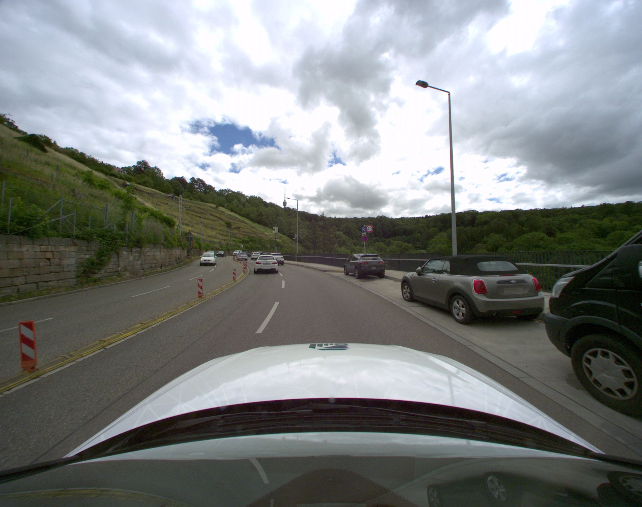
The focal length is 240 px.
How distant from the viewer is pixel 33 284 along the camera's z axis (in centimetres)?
924

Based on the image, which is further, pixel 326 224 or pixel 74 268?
pixel 326 224

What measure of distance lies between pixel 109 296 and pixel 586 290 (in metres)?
13.1

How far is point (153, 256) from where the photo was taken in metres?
18.3

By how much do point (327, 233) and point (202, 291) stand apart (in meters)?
37.5

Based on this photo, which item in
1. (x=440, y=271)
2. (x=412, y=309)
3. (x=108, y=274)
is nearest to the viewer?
(x=440, y=271)

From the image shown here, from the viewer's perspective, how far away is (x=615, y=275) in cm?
216

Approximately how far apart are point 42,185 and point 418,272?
23.3 metres

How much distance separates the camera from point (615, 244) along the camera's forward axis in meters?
2.20

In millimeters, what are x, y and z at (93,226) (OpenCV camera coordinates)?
(-13097, -1416, 13570)

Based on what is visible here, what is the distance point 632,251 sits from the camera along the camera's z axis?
80.7 inches

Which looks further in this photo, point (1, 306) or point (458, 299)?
point (1, 306)

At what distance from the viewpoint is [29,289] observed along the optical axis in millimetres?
9049

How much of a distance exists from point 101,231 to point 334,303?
48.0 feet

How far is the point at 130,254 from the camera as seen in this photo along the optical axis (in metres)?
15.1

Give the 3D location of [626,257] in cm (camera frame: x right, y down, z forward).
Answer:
(261, 5, 209)

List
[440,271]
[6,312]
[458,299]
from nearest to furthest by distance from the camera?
[458,299] < [440,271] < [6,312]

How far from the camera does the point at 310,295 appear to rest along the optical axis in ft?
28.4

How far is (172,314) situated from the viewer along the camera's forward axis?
20.4 ft

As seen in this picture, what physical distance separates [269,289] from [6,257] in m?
9.08

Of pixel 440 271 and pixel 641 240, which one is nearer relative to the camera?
pixel 641 240

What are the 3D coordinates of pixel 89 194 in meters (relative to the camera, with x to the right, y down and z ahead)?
(-19.48, -4.64, 19.78)

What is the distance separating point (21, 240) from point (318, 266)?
19327 millimetres
